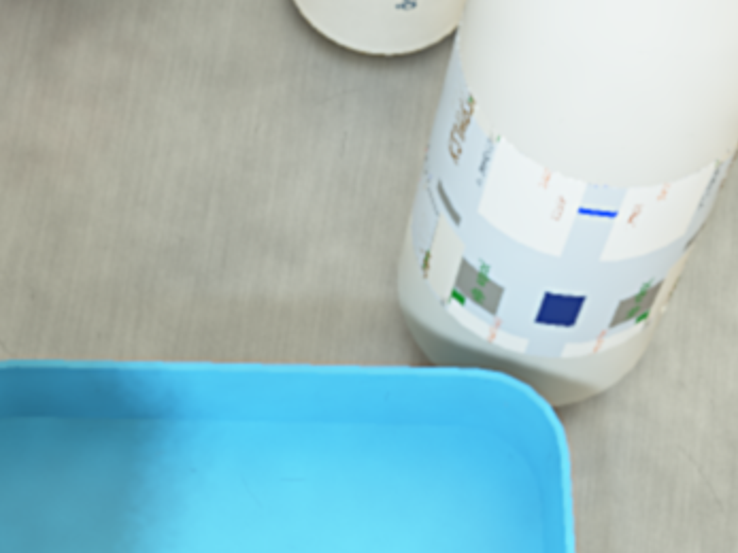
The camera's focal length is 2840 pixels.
What depth would a depth sensor at the camera report for the bottle at (611, 56)? (Unit: centimetres) Number only.
Answer: 72.6
Can you tell how far point (322, 203) is from the camera? (Unit: centimetres) Number only.
Answer: 94.9
What distance is point (441, 35) from the camera at? (Unit: centimetres) Number only.
Answer: 97.4
From this vantage point, how far off is point (451, 371)? (Unit: centimetres) Number only.
Answer: 88.1
distance from camera to point (207, 13)? (Unit: centimetres) Number only.
Answer: 97.7
Distance of point (52, 437) from the lens? (Unit: centimetres) Number only.
Answer: 90.0
What's the length of the vector from the bottle at (611, 56) to point (207, 13)? (Unit: centimetres) Number only.
Answer: 27.9
What's the as-the-crow-flies distance from point (52, 437) to point (451, 371)? (Unit: centimetres) Number only.
Answer: 13.0
